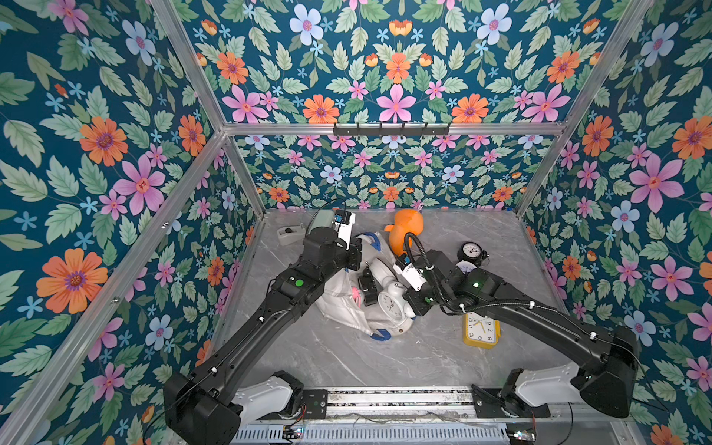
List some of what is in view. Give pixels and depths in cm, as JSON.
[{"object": "small white grey device", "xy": [287, 237], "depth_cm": 109.3}]
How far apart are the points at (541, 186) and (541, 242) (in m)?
0.23
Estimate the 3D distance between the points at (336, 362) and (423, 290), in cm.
39.4
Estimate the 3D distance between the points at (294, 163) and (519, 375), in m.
1.01
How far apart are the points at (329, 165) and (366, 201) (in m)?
0.24
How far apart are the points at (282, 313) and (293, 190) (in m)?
0.80
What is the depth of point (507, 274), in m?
1.02
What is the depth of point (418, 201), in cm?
123.4
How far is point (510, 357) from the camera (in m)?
0.84
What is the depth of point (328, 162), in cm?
108.4
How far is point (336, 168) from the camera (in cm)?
109.7
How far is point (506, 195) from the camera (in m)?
1.21
